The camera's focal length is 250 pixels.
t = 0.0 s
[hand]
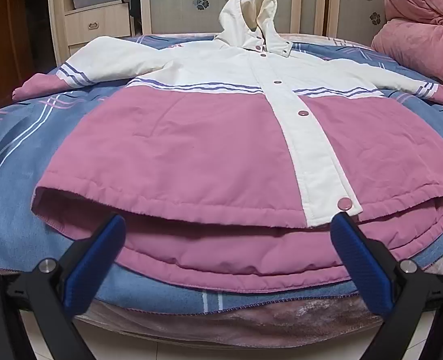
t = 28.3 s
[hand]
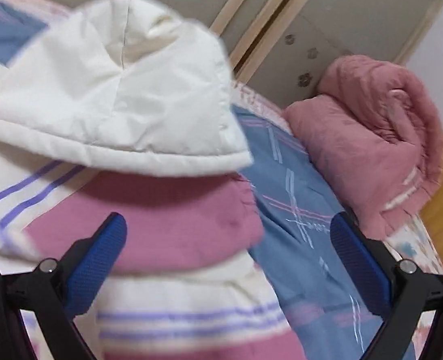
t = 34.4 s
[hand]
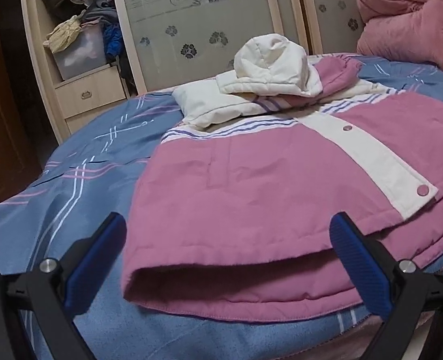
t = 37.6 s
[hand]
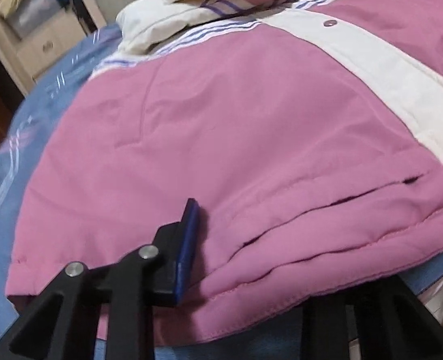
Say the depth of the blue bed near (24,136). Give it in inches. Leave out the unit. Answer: 11.1
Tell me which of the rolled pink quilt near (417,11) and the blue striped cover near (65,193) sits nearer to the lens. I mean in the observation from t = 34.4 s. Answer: blue striped cover
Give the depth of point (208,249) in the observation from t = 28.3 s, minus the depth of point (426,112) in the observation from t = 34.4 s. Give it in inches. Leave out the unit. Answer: -2.4
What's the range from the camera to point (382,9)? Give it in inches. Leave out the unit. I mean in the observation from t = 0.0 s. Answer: 35.5
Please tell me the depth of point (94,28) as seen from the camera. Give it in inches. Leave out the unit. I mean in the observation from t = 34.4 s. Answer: 41.0
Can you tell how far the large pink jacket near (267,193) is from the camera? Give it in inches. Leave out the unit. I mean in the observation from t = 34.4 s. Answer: 9.5
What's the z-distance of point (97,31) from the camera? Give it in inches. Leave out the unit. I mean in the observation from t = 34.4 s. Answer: 41.5
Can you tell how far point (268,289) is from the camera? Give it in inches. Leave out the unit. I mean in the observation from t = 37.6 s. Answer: 3.0
